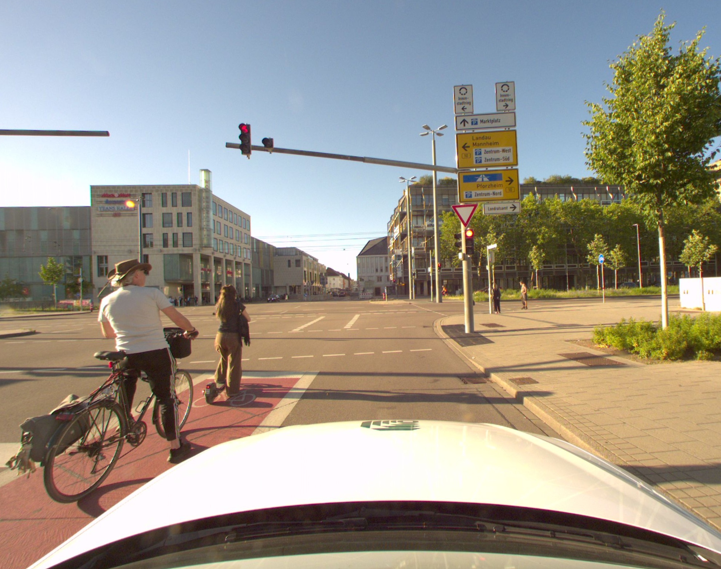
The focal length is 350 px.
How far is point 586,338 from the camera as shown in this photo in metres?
8.38

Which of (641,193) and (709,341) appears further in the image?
(641,193)

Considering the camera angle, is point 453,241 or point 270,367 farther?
point 453,241

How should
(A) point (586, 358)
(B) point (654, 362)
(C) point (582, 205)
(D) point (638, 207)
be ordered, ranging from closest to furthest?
(B) point (654, 362)
(A) point (586, 358)
(D) point (638, 207)
(C) point (582, 205)

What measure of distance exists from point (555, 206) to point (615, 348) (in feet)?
180

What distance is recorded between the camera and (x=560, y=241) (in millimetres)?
57487

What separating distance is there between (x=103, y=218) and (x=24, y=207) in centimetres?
1269

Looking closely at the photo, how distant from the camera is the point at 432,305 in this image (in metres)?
26.3

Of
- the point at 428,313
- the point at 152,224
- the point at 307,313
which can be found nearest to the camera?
the point at 428,313

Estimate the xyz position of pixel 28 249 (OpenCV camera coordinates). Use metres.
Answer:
(-55.76, -5.76, 63.92)

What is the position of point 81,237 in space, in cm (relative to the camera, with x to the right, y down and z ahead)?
(-4736, -780, 6401)

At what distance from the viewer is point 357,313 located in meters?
21.4

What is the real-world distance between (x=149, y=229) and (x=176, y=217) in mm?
4904

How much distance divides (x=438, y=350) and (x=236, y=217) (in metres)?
81.1

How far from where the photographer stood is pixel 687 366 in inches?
204

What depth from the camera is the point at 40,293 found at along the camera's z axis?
6363 centimetres

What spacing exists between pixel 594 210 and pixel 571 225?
4.78 metres

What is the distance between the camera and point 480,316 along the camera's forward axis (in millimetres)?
16242

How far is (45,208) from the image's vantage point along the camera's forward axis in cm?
6392

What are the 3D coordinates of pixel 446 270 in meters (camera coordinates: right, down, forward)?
(16.68, -2.64, 66.18)

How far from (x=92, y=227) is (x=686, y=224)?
10600 cm

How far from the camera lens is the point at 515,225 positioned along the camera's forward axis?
6517 centimetres

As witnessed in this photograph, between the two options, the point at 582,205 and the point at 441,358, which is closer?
the point at 441,358
